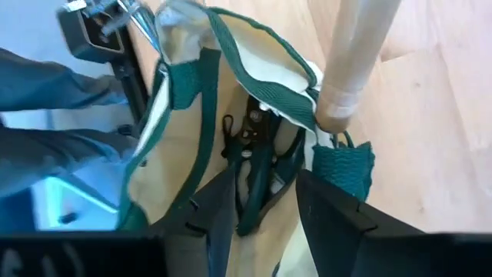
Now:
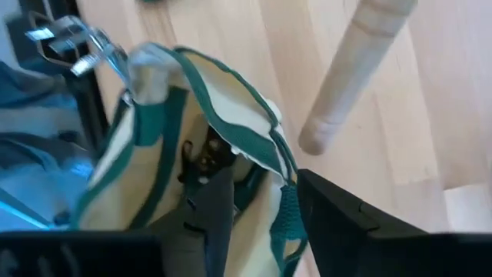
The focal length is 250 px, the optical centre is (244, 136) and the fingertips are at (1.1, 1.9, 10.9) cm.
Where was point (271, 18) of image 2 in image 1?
out of view
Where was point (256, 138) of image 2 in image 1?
[290, 95]
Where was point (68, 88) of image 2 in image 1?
[115, 75]
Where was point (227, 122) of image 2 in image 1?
[259, 80]
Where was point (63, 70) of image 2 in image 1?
[110, 57]
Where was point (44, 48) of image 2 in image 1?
[90, 34]
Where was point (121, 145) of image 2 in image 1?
[160, 112]
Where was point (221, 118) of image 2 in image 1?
[252, 76]
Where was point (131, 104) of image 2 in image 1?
[166, 71]
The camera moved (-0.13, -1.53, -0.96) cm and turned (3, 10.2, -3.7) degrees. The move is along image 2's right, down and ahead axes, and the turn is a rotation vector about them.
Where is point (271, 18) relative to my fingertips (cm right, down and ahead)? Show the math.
In image 1: out of view, so can't triangulate
Depth by eye ~ 25.6 cm
Right of the camera ~ 2.8 cm
Down from the camera ~ -12.3 cm
Offset = (right, down, depth) - fingertips = (2.8, -12.3, 25.6) - (1.1, 1.9, 10.9) = (1.7, -14.2, 14.7) cm
Between the fingers? no
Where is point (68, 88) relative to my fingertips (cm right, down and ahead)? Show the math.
In image 1: (115, 75)
Lens distortion: small
With the camera's turn undone = (115, 75) rotated by (-3, -10.2, 3.7) degrees = (59, 72)
Parallax in y = 72 - 88 = -16 px
Pixels from centre = 72 - 136 = -64 px
Depth = (focal length * move down - pixels from centre * move ahead) / parallax = (250 * (-1.53) - (-64) * (-0.96)) / (-16) = (-382.5 - 61.44) / (-16) = -443.94 / (-16) = 27.7 cm
Right of the camera ~ -19.8 cm
Down from the camera ~ -5.5 cm
Offset = (right, down, depth) - fingertips = (-19.8, -5.5, 27.7) - (1.1, 1.9, 10.9) = (-20.9, -7.4, 16.8) cm
Between the fingers? no
